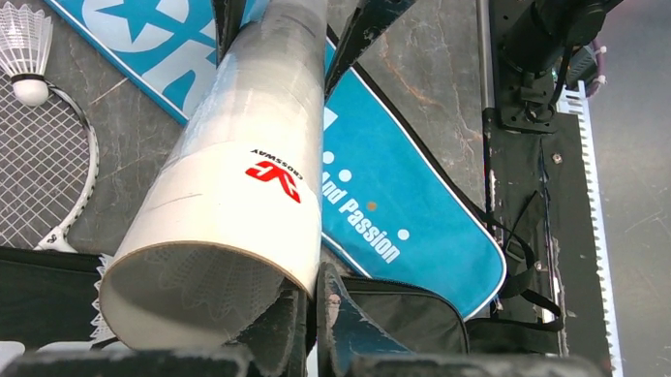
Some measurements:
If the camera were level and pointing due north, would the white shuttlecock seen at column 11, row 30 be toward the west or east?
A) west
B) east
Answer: A
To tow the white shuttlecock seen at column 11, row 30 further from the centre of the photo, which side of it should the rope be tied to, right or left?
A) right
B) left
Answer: B
